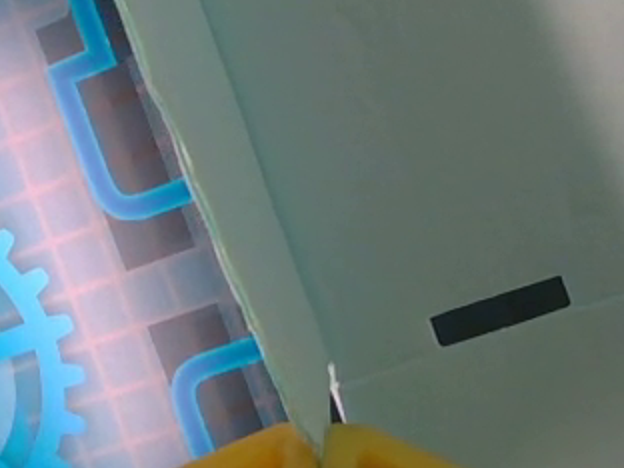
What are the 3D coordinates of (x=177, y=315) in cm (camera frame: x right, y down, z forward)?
(-9.2, 5.5, 53.9)

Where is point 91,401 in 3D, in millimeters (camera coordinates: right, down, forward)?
(-156, 117, 558)

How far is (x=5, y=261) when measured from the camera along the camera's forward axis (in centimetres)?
54.9

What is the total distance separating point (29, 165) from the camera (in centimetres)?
53.6

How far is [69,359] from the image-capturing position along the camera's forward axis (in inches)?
21.85

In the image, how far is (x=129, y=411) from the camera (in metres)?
0.56

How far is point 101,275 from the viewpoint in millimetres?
542

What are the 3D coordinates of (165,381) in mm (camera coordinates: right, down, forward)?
(-102, 101, 548)

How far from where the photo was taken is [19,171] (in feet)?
1.76

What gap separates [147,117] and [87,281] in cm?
12.2

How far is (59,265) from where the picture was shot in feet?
1.79

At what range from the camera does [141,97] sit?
1.698ft

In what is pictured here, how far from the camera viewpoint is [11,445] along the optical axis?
1.875 ft
